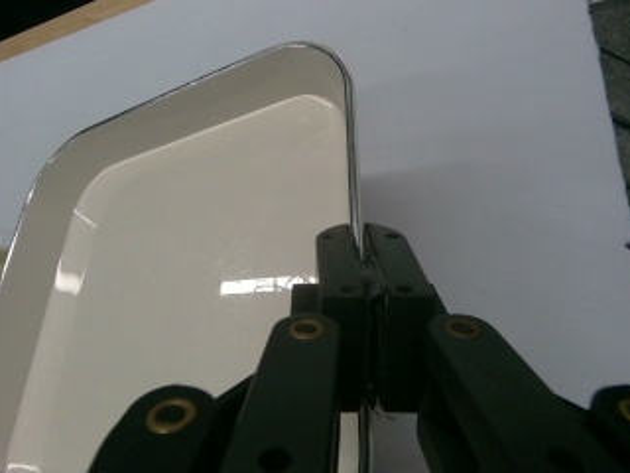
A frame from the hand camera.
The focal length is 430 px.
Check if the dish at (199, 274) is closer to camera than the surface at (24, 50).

Yes

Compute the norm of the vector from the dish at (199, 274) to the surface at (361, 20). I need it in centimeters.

16.4 centimeters

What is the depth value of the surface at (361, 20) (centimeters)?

22.8 centimeters

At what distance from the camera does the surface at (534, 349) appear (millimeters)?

134 millimeters

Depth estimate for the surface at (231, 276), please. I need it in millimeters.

140 millimeters

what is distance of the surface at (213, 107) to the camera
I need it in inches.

6.9 inches

